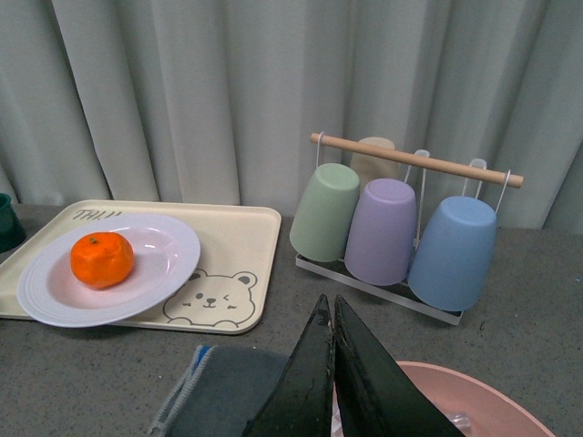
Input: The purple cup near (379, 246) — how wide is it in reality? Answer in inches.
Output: 2.7 inches
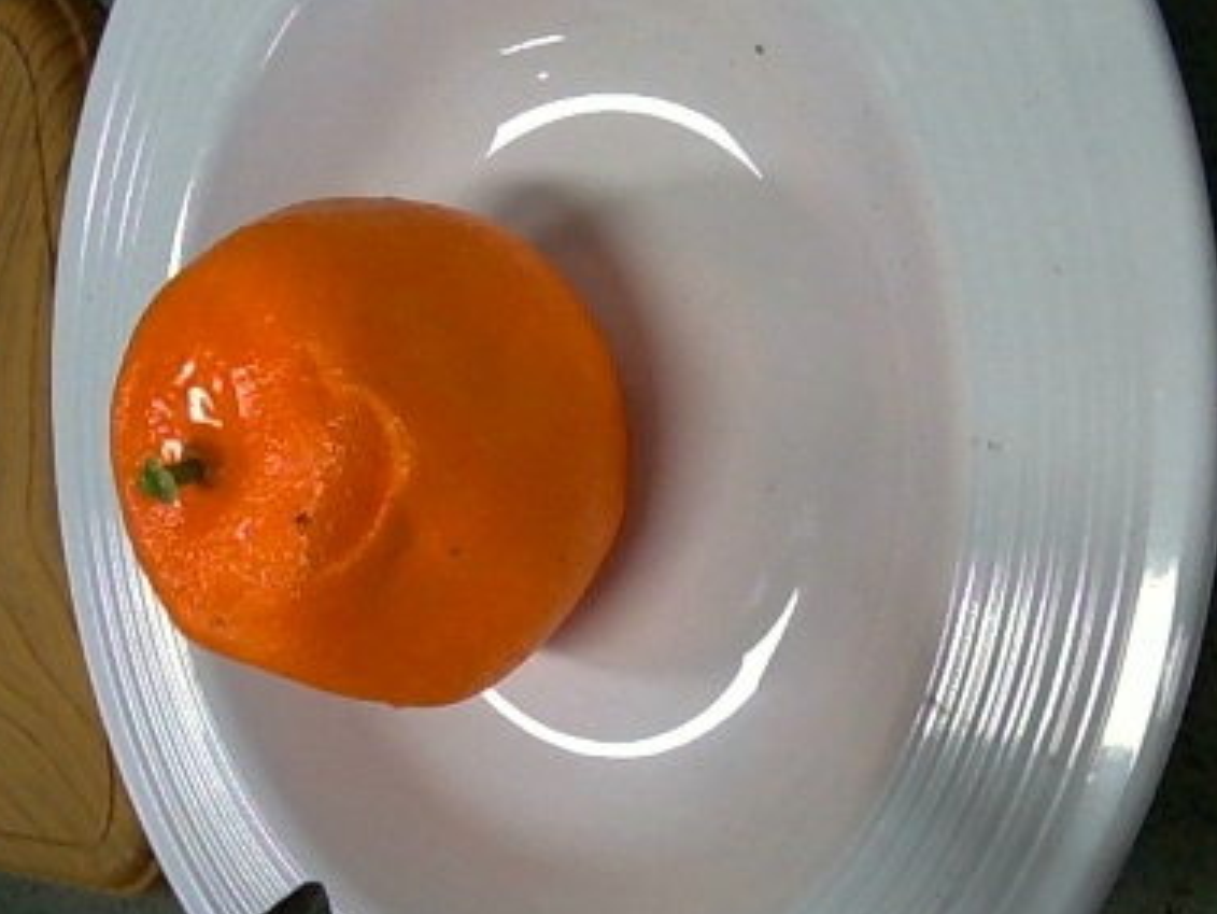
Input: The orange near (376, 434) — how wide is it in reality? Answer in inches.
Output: 2.8 inches
